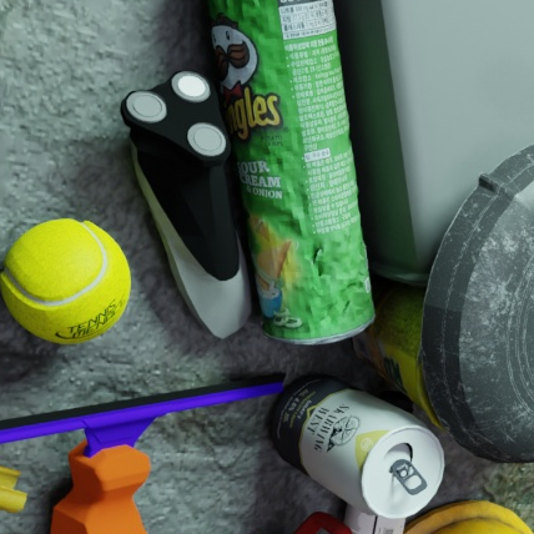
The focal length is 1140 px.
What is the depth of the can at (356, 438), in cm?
70.3
